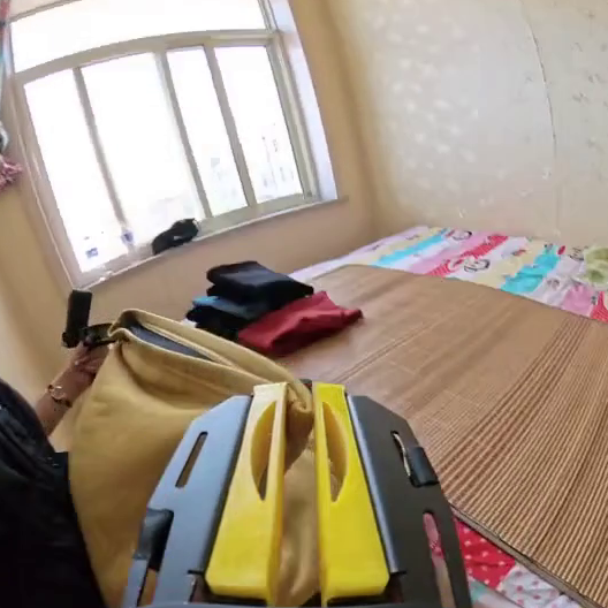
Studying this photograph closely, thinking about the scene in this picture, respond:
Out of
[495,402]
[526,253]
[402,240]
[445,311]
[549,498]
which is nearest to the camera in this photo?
[549,498]

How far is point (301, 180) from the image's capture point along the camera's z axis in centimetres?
279.4

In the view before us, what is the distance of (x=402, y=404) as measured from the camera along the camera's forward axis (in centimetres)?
70.7

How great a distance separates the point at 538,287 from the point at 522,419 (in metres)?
0.852

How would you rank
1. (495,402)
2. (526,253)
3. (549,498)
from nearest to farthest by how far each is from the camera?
(549,498)
(495,402)
(526,253)

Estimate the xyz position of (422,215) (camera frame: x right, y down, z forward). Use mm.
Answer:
(899, -713, 2449)

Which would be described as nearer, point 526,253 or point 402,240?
point 526,253

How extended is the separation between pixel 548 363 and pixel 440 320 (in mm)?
394

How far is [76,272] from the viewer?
191.1cm

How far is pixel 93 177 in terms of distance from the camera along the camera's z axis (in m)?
1.944

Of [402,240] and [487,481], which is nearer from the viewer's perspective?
[487,481]

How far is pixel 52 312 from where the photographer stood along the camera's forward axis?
1.777 metres

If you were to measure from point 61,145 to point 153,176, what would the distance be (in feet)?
2.329

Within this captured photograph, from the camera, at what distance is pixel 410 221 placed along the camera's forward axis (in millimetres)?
2556

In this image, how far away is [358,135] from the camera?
2.630m

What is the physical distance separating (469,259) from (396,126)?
132.8 centimetres

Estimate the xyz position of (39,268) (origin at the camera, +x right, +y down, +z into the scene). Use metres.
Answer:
(-1.670, -0.342, 1.705)

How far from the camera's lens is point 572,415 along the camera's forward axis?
1.778 ft

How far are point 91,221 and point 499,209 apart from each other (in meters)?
2.671

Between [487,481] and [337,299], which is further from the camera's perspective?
[337,299]

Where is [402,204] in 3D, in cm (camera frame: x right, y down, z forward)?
(77.6, -82.3, 255.6)

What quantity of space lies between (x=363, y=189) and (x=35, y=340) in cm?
271.8

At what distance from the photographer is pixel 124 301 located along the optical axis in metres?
1.985
